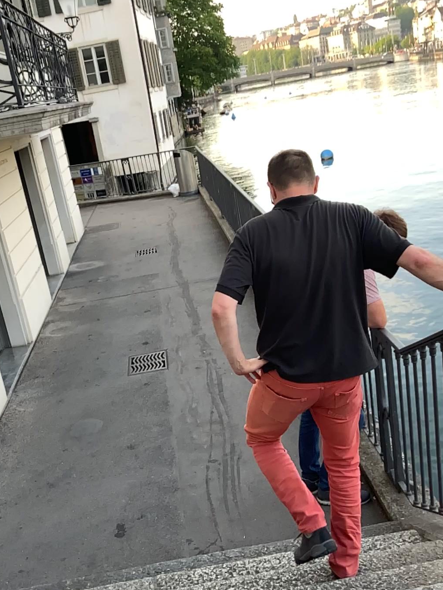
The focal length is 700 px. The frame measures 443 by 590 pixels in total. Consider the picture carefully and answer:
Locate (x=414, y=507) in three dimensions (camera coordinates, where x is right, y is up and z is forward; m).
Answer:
(0.98, -1.08, 3.55)

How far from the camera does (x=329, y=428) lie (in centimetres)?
273

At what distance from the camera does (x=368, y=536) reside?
332 cm

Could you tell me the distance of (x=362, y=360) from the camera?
2.59 metres

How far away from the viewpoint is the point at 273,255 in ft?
8.06

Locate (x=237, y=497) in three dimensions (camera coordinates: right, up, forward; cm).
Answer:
(11, -133, 456)

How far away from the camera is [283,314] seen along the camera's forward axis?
251 centimetres

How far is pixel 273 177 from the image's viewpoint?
261 cm

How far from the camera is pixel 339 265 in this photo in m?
2.46

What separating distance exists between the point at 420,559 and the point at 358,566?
0.84ft

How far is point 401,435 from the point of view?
12.5 feet

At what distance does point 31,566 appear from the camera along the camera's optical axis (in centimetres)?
402

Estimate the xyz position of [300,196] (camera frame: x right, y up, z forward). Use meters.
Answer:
(0.28, 0.35, 2.52)
